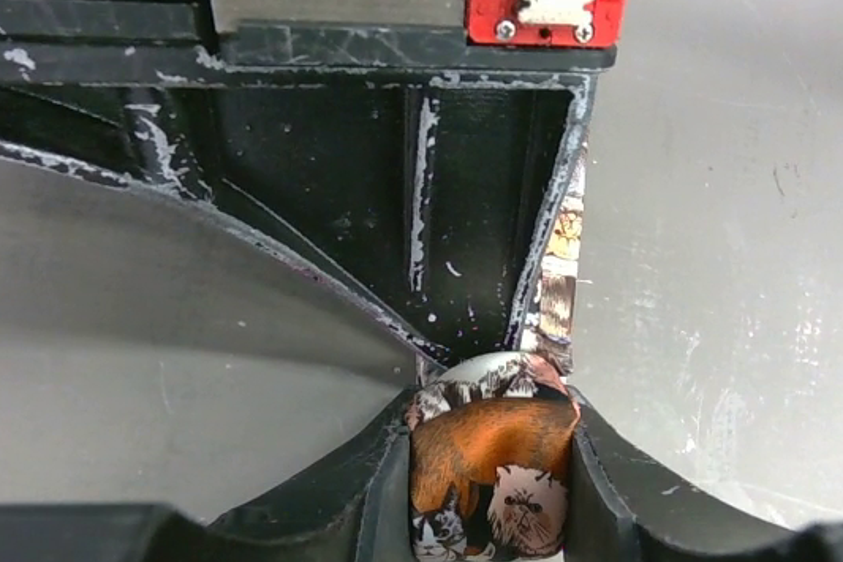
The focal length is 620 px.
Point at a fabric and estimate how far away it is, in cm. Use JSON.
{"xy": [491, 425], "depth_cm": 11.3}
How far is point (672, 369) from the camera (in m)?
0.171
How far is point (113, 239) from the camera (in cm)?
14.1
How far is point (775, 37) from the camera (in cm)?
19.8
